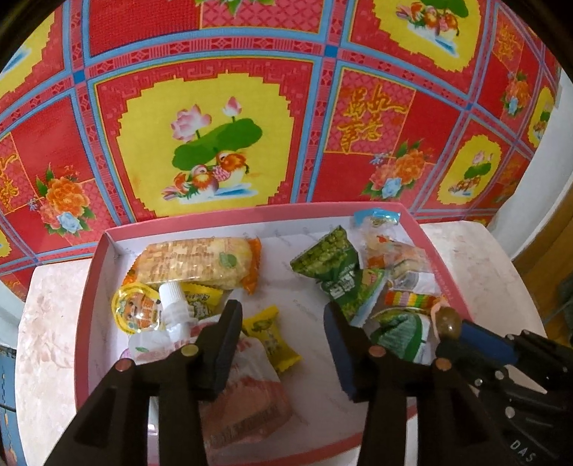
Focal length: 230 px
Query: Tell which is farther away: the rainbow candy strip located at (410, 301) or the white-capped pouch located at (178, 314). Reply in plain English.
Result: The rainbow candy strip, I'd say.
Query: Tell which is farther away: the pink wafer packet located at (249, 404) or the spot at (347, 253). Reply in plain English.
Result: The spot at (347, 253), I'd say.
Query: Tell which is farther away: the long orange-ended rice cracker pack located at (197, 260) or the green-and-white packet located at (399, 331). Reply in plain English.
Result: The long orange-ended rice cracker pack, I'd say.
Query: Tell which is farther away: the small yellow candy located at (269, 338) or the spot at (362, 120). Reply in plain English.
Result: The spot at (362, 120), I'd say.
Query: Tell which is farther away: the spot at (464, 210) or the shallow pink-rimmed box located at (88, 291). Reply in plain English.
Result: The spot at (464, 210), I'd say.
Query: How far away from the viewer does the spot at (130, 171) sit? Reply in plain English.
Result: Close to 13 centimetres.
